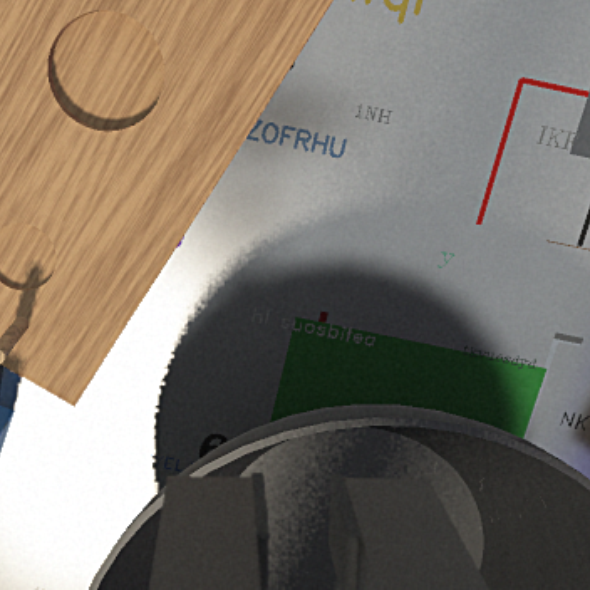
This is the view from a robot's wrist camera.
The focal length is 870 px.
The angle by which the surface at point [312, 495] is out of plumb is 90°.
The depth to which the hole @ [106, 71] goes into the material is 0.7 centimeters.
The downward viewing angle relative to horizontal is 73°.
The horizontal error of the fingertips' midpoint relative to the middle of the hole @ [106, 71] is 7.4 centimeters.
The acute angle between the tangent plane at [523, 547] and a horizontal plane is 58°.
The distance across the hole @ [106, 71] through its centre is 4.0 centimeters.
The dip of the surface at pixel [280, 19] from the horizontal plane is 0°.
